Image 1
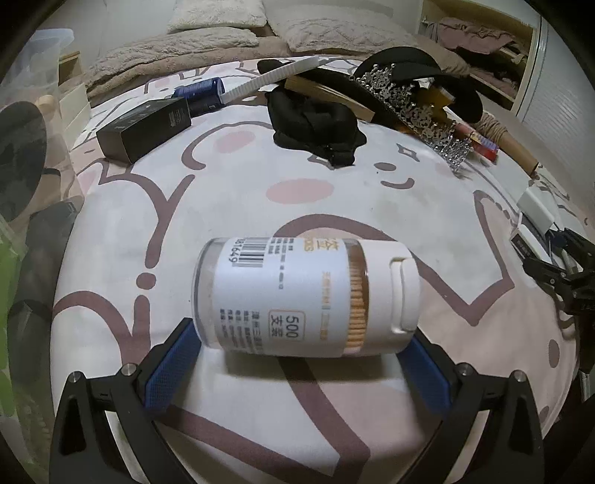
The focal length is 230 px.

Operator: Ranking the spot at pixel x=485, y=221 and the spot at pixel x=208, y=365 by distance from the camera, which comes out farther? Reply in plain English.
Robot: Looks like the spot at pixel x=485, y=221.
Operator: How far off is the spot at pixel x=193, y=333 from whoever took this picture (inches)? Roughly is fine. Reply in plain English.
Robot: I'd say 4 inches.
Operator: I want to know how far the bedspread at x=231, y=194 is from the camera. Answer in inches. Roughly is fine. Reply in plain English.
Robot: Roughly 6 inches from the viewpoint.
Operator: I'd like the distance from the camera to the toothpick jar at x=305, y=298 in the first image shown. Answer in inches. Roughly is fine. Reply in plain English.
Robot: Estimated at 3 inches.
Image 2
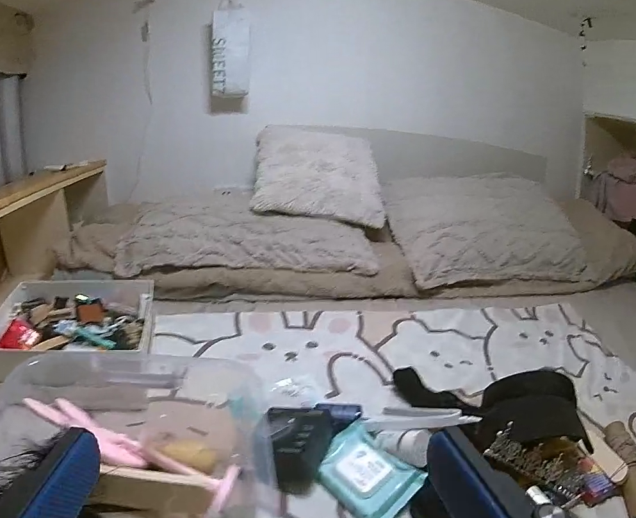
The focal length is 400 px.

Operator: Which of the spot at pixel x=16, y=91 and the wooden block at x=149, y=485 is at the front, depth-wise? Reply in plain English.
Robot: The wooden block at x=149, y=485 is closer.
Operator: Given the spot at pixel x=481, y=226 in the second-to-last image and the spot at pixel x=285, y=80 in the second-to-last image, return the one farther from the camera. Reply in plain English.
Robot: The spot at pixel x=285, y=80 in the second-to-last image is more distant.
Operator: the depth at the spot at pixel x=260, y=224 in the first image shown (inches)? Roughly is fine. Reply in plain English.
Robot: It's 6 inches away.
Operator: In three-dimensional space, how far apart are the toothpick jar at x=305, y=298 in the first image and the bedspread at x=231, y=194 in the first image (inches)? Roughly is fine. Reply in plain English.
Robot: I'd say 5 inches.
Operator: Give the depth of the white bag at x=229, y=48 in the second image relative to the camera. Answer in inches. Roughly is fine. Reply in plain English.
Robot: 42 inches.
